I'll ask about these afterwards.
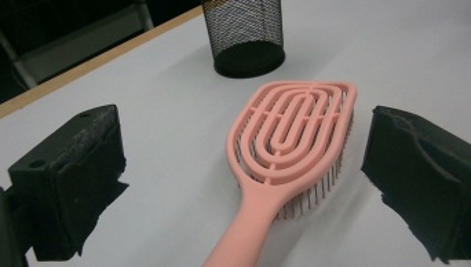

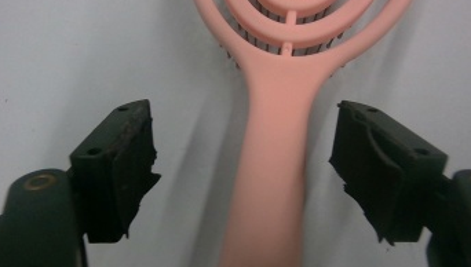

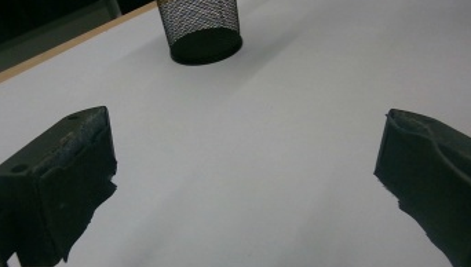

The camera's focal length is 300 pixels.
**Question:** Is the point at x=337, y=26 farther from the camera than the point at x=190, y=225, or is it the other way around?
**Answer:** the point at x=337, y=26

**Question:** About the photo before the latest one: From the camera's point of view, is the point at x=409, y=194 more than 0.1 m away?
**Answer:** no

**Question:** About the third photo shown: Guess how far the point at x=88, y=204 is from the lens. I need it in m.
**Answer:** 0.076 m

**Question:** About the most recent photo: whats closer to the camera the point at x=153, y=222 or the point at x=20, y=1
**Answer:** the point at x=153, y=222

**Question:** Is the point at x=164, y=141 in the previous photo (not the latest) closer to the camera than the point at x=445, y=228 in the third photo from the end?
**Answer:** no

